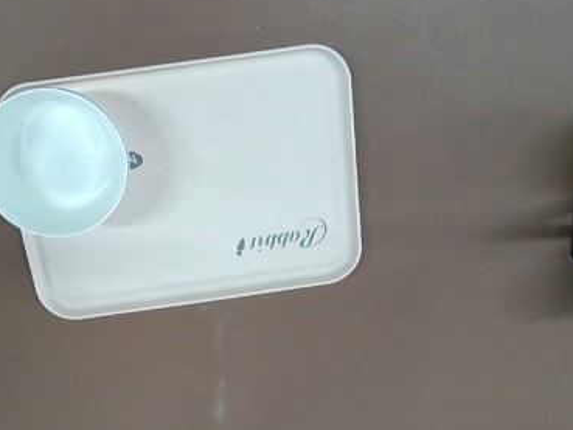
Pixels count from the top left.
Prompt: Tell me the distance between pixel (59, 345) and pixel (182, 93). Measure in cm.
Response: approx 27.0 cm

Prompt: Distance of pixel (103, 19) from the lens in cm?
Response: The camera is 48.8 cm from pixel (103, 19).

Prompt: distance from camera to pixel (182, 93) in cm?
Response: Close to 51.5 cm.

Prompt: Distance from pixel (258, 143) to pixel (30, 401) in cm?
Response: Somewhere around 34.3 cm.

Prompt: Range to pixel (520, 160) in cm?
Response: Estimated at 58.5 cm.

Prompt: Range to pixel (482, 235) in cm?
Response: 60.1 cm or so.

Prompt: Would pixel (30, 401) be more than 27 cm from the camera in this shot? Return a boolean.
Response: true

Prompt: What distance separates pixel (59, 345) from the camera in cm?
Response: About 56.3 cm.

